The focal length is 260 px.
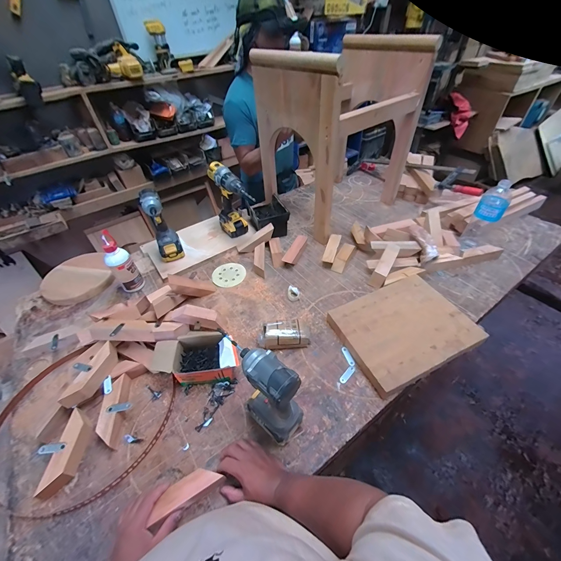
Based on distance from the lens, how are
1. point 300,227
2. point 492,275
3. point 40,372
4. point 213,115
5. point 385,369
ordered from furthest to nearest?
point 213,115 > point 300,227 > point 492,275 > point 40,372 > point 385,369

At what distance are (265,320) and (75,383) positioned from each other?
1.587 ft

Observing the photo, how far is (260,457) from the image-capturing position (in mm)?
512

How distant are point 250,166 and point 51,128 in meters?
1.157

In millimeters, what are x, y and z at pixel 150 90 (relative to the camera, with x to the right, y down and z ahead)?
(-741, -1081, 1497)

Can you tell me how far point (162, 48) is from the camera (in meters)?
1.464

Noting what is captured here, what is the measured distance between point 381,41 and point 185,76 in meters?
1.194

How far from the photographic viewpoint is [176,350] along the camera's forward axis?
2.183 ft

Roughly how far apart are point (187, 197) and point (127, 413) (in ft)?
5.887

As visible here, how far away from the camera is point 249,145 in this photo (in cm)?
116.4

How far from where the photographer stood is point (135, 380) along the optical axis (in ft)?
2.245

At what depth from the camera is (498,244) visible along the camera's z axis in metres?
1.005

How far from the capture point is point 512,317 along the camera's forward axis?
182.6 centimetres

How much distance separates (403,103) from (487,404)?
1.544 meters

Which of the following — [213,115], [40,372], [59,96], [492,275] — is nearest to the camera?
[40,372]

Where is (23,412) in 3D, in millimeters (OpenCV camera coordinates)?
(-627, 321, 641)

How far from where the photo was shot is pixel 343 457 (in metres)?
1.105

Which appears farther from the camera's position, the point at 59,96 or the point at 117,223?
the point at 117,223

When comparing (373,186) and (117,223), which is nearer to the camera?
(373,186)

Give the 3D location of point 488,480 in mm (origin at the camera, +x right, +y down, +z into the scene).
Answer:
(934, 901, 1182)

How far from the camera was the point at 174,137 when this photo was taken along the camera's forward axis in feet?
5.556

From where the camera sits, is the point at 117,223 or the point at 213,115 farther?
the point at 117,223

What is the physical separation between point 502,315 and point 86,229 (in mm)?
2928
